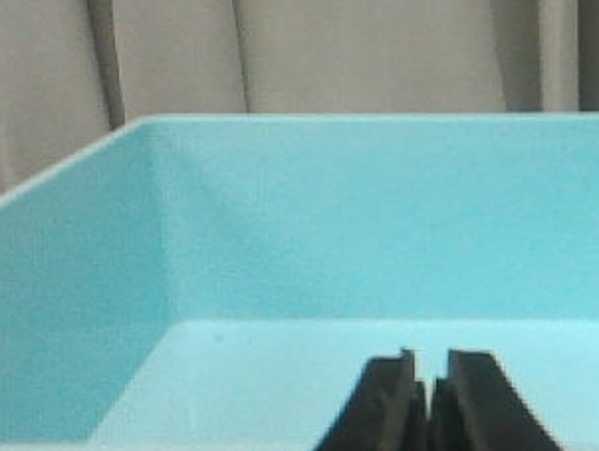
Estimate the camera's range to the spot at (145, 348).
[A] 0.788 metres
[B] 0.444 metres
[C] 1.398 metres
B
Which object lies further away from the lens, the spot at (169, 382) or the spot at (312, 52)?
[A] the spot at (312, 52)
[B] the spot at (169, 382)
A
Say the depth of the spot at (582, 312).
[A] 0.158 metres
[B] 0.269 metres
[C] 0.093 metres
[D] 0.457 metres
D
